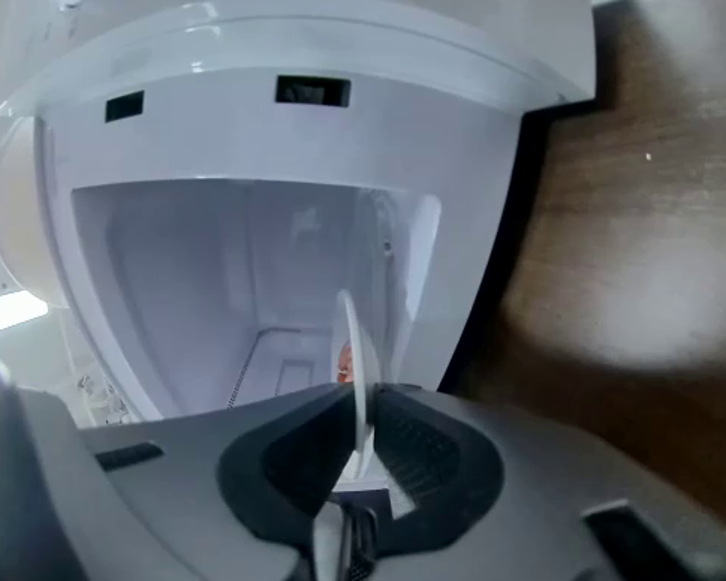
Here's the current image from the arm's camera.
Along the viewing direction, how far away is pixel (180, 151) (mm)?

Roughly 60 mm.

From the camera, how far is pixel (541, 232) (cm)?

Somewhere near 8.2 cm.

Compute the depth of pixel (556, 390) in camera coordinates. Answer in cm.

About 7.1 cm from the camera.

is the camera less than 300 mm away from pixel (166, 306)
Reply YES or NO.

YES

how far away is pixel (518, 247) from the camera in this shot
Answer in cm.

That's 9.6 cm.

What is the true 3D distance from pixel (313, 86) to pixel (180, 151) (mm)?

Estimated: 54 mm.

